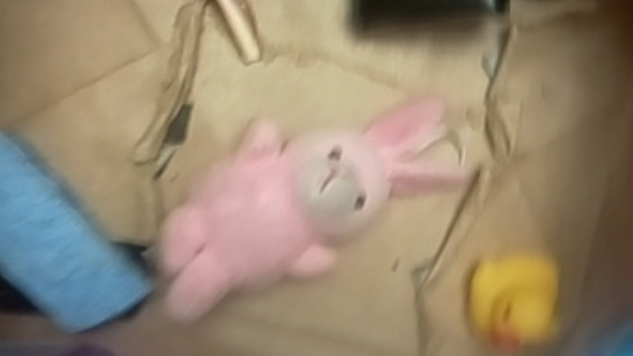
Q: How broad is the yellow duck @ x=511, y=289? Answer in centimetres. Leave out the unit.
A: 3.0
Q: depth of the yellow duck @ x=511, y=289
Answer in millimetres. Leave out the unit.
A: 209
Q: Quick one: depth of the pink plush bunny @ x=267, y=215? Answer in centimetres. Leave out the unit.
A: 18.5
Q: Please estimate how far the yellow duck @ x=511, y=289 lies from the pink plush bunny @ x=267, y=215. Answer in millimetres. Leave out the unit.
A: 88
